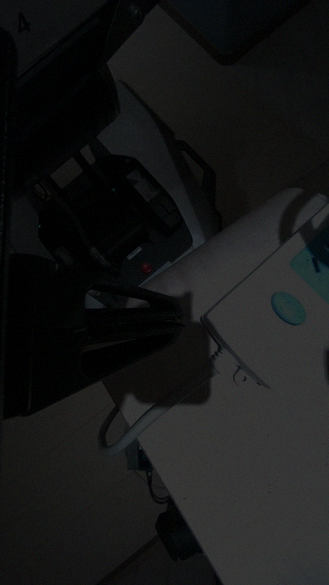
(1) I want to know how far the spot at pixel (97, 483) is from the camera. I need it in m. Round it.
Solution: 0.85
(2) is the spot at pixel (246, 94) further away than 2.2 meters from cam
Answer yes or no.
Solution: no
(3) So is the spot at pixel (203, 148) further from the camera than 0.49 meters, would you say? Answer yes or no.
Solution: yes
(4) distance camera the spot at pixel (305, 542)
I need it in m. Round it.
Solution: 0.16
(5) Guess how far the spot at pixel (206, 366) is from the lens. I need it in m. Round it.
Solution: 0.18
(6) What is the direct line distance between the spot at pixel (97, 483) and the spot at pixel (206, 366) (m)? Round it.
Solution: 0.87
